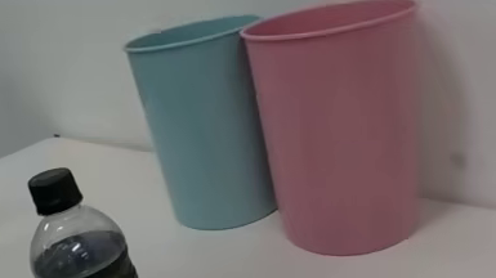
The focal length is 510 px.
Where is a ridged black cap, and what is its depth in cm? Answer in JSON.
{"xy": [49, 191], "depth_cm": 33.0}
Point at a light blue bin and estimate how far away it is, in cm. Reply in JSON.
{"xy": [197, 99], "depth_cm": 53.5}
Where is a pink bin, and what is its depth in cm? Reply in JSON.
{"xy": [338, 108], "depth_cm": 44.0}
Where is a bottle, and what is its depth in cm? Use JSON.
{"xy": [86, 273], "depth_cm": 33.9}
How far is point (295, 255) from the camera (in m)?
0.53
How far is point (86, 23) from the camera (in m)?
0.88
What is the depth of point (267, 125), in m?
0.50
